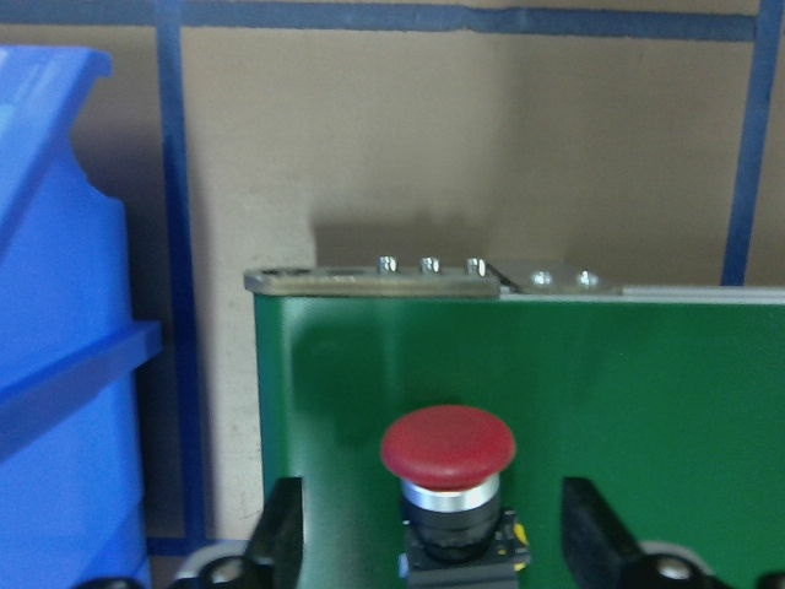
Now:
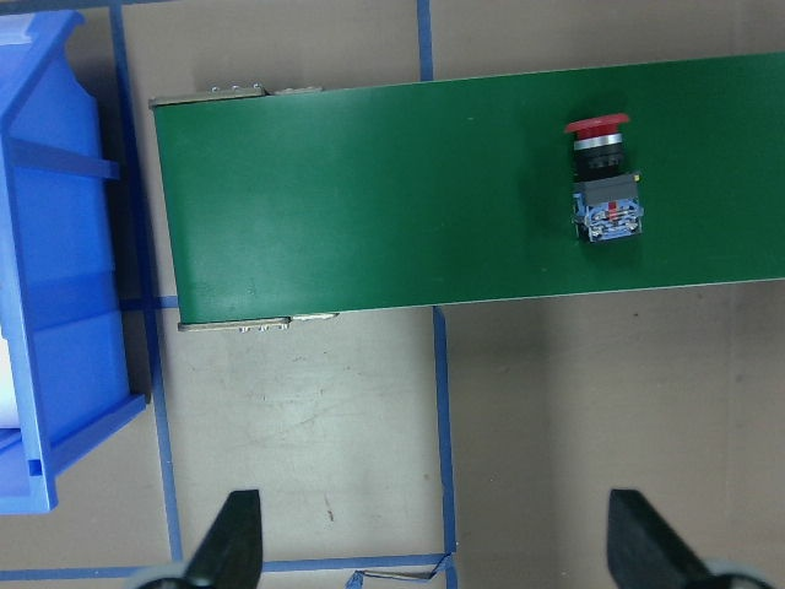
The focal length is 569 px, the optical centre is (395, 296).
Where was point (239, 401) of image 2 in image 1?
out of view
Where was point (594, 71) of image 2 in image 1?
out of view
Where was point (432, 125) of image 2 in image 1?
out of view
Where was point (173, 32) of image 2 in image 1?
[278, 89]
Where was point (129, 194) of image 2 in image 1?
[174, 369]
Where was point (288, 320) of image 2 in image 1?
out of view
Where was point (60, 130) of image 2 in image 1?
[54, 312]
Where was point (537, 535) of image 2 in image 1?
out of view
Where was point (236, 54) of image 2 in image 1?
[392, 142]
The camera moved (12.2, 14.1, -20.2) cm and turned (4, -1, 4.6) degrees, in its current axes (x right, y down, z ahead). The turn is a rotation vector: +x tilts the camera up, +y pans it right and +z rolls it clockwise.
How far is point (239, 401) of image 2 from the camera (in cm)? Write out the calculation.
In image 1: out of view, so can't triangulate
Estimated depth: about 47.8 cm
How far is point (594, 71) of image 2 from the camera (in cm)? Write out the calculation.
In image 1: out of view, so can't triangulate
Estimated depth: about 37.7 cm
